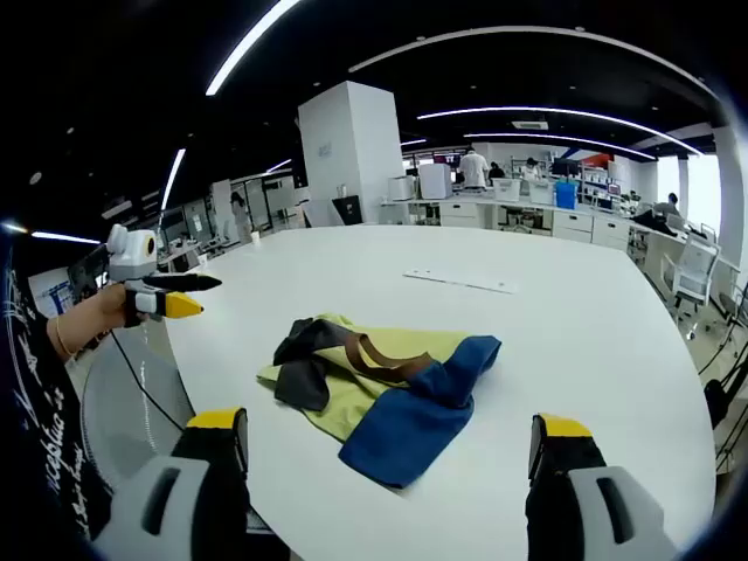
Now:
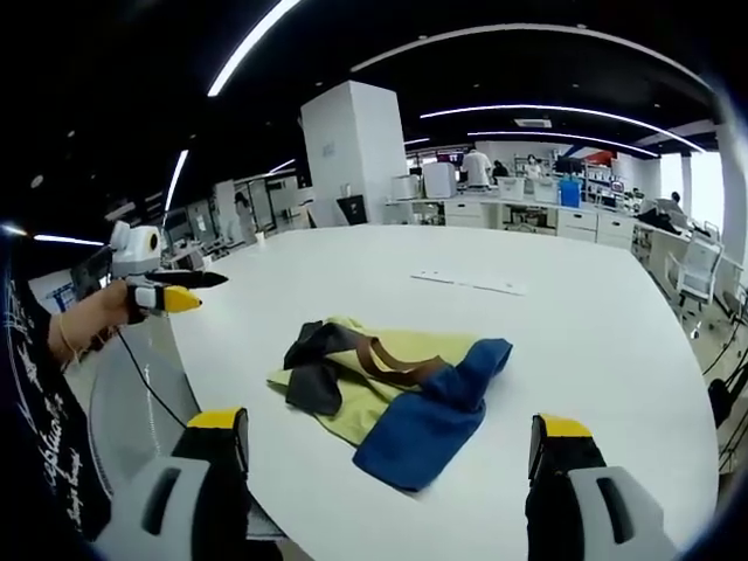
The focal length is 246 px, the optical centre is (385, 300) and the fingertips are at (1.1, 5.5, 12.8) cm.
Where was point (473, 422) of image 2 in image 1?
[461, 418]
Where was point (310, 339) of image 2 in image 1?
[300, 335]
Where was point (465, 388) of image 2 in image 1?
[452, 384]
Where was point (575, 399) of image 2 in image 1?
[567, 396]
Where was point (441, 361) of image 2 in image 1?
[428, 358]
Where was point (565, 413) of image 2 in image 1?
[564, 413]
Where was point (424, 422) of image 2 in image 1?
[411, 418]
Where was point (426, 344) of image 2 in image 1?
[414, 341]
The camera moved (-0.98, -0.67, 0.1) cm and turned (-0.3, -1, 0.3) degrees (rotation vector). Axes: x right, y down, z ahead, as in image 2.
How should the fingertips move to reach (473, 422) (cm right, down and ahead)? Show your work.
Same point in image 1: (461, 418)
Lens distortion: too large to triangulate
Depth by eye ≈ 24.3 cm
Right of the camera ≈ 10.0 cm
Down from the camera ≈ 13.9 cm
Offset = (right, down, depth) − fingertips = (10.0, 13.9, 24.3) − (1.1, 5.5, 12.8) = (8.9, 8.4, 11.5) cm
Would the fingertips close on that exact spot? no
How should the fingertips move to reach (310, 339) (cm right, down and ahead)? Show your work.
Same point in image 1: (300, 335)
Lens distortion: small
Without the rotation = (300, 335) rotated by (0.3, 1, -0.3) degrees = (305, 334)
Disparity in x = 305 − 310 = -5 px, too small to triangulate
Depth by eye ≈ 36.2 cm
Right of the camera ≈ -11.6 cm
Down from the camera ≈ 6.0 cm
Offset = (right, down, depth) − fingertips = (-11.6, 6.0, 36.2) − (1.1, 5.5, 12.8) = (-12.7, 0.5, 23.4) cm
Would the fingertips close on that exact spot? no
